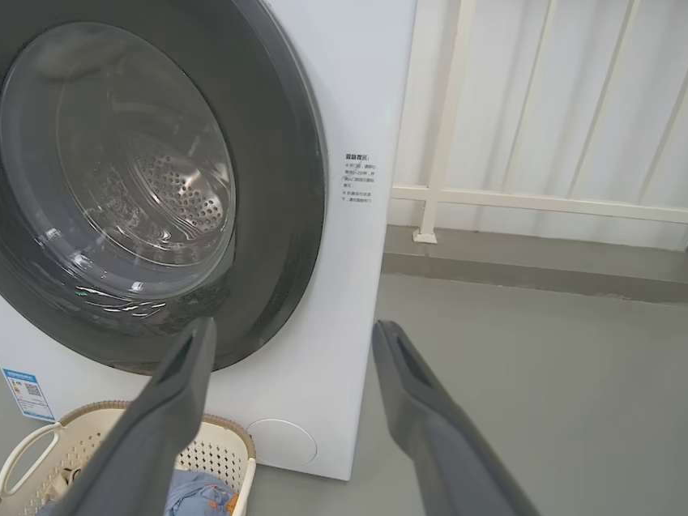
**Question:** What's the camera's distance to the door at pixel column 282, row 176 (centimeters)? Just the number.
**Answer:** 35.3

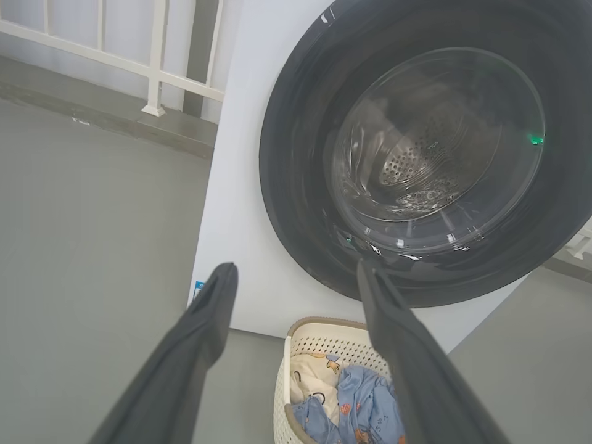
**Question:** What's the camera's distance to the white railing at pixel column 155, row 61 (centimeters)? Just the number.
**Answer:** 100.5

